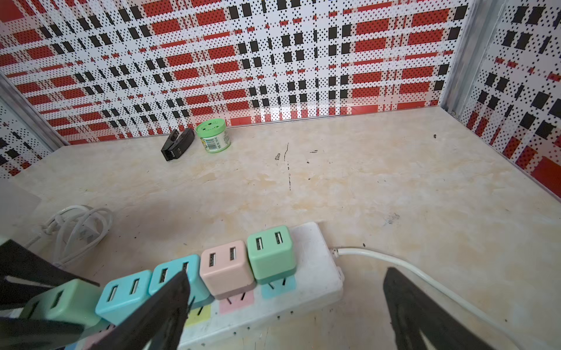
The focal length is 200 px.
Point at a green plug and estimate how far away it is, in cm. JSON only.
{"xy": [269, 244], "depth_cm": 17.5}
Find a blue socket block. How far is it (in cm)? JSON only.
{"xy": [125, 294], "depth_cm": 16.3}
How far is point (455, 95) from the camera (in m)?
0.467
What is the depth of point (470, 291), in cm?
19.0
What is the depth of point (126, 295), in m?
0.162
